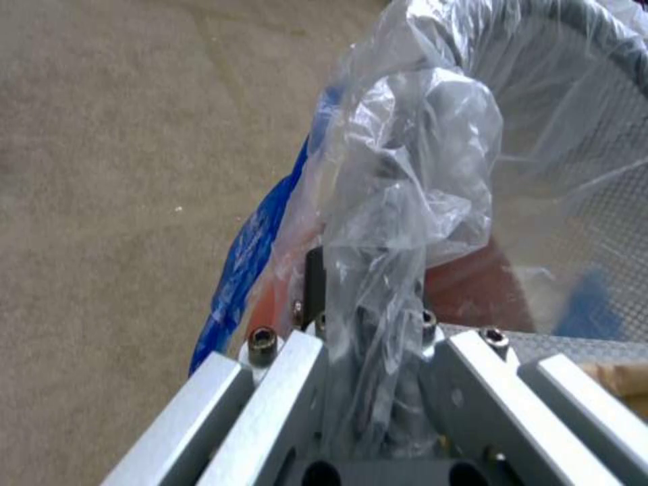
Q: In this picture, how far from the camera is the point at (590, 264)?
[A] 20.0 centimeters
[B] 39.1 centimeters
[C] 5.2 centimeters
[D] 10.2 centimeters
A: [A] 20.0 centimeters
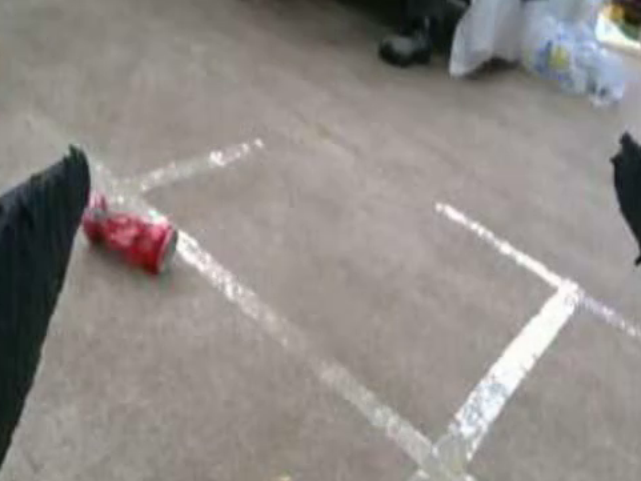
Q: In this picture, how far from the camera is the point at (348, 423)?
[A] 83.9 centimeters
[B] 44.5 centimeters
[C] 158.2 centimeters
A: [A] 83.9 centimeters
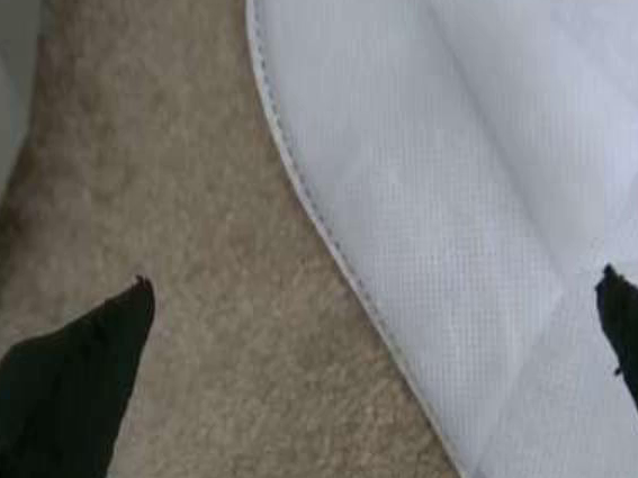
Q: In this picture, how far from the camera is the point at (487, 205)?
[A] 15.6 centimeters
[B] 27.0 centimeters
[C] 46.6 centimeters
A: [A] 15.6 centimeters
